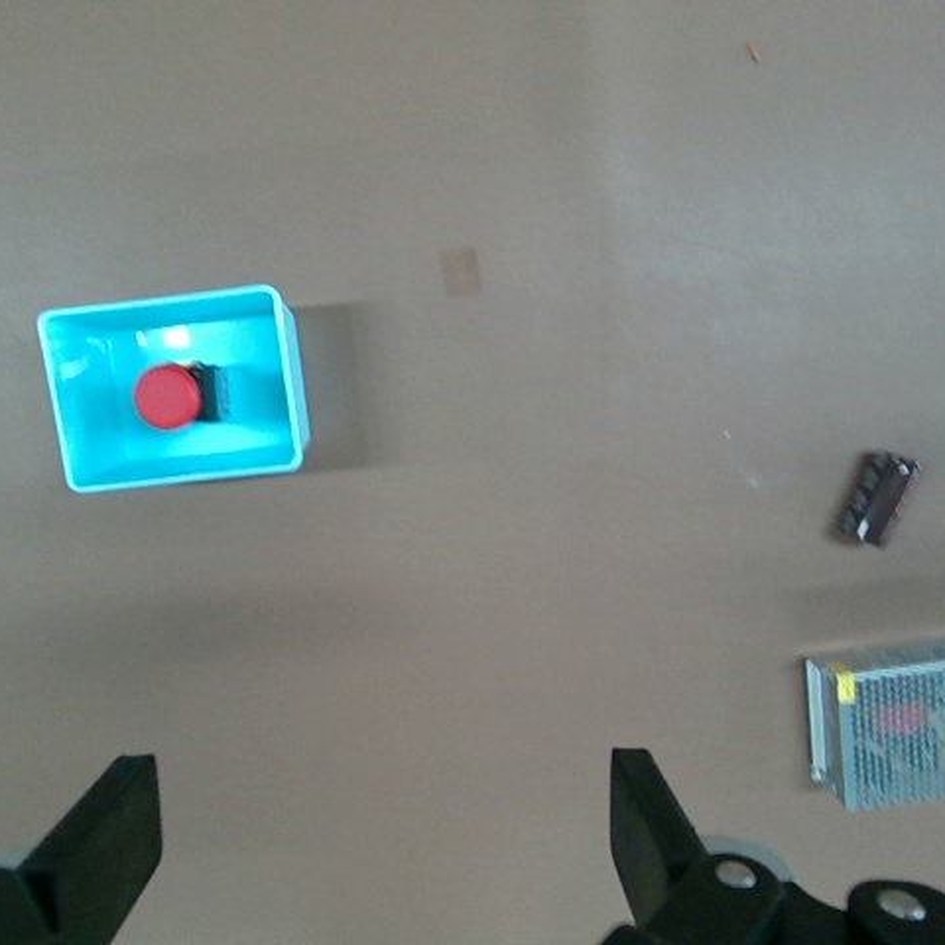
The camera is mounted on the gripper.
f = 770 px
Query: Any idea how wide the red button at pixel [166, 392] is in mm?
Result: roughly 37 mm
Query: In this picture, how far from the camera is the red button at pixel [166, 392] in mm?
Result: roughly 446 mm
